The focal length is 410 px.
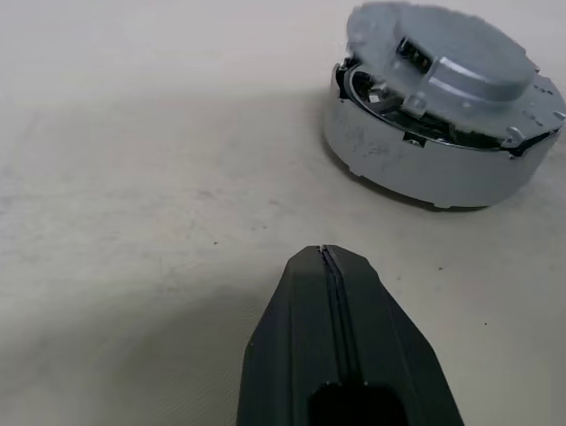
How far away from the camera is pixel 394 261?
12.7 cm

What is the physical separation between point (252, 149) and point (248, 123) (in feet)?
0.060

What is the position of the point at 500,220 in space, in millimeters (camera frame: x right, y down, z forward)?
(81, 3, 149)

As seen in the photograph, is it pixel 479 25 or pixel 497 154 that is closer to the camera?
pixel 497 154

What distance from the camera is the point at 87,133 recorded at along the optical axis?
15.9 centimetres

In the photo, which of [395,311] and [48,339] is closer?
[395,311]

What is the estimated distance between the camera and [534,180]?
0.171m

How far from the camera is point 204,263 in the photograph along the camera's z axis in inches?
4.64

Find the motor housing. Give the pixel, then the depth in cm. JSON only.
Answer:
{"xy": [426, 162], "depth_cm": 13.7}

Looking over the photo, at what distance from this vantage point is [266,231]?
0.131 metres

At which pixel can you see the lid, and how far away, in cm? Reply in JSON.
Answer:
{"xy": [450, 58], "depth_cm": 13.3}

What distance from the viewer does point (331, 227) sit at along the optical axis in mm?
135

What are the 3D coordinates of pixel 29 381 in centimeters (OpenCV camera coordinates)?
(-5.7, 3.7, 8.8)

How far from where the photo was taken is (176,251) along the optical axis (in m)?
0.120

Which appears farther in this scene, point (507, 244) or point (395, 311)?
point (507, 244)

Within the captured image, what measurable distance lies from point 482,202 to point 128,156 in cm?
13.2

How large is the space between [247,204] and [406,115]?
0.063 metres

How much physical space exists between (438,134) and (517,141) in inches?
1.00

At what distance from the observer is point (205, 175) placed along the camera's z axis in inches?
5.84
